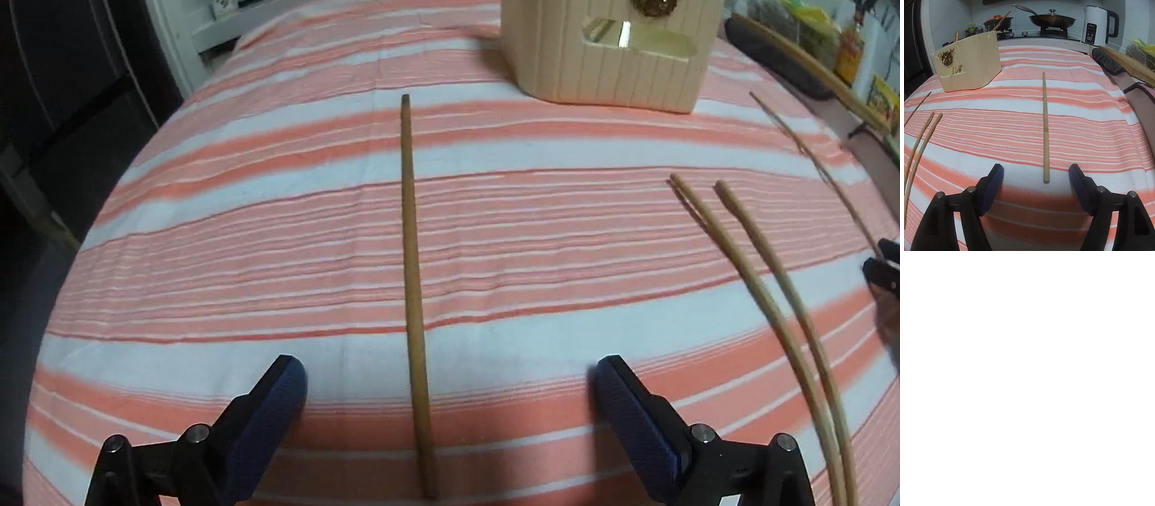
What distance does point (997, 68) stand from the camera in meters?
0.282

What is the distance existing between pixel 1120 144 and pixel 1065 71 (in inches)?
8.85

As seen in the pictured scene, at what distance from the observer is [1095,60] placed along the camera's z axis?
356mm

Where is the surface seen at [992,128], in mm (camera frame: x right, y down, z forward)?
(-52, 3, 160)

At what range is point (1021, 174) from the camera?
114 mm

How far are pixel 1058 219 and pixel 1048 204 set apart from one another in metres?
0.018

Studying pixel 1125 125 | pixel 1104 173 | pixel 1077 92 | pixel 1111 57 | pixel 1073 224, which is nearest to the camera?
pixel 1073 224

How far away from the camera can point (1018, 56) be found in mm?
396

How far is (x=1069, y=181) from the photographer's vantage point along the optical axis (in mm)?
104

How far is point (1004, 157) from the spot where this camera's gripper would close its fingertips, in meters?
0.037

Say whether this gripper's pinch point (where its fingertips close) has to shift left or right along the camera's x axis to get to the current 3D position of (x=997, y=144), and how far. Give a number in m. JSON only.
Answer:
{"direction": "left", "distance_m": 0.047}

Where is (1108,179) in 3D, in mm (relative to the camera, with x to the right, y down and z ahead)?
(85, 57, 97)

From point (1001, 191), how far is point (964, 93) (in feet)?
0.745

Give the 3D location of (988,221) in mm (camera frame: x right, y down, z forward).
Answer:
(-41, 90, 81)

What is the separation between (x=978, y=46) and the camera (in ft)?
0.615

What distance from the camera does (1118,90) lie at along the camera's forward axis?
8.06 inches

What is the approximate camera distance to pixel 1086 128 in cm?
14.8

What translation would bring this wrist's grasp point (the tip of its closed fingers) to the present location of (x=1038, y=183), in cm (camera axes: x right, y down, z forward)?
(0.1, 1.2, -2.0)

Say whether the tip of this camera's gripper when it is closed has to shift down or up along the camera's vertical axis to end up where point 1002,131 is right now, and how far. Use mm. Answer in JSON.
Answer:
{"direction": "up", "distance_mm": 37}

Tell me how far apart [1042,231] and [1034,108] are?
0.532ft

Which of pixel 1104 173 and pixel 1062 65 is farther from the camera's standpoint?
pixel 1062 65

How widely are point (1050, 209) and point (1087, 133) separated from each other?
10.3cm

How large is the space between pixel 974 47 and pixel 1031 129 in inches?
7.95

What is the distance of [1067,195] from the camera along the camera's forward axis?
9.5cm

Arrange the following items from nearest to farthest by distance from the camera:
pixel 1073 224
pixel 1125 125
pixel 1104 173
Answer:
pixel 1073 224
pixel 1104 173
pixel 1125 125

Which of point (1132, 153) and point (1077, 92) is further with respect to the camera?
point (1077, 92)

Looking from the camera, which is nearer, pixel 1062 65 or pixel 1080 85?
pixel 1080 85
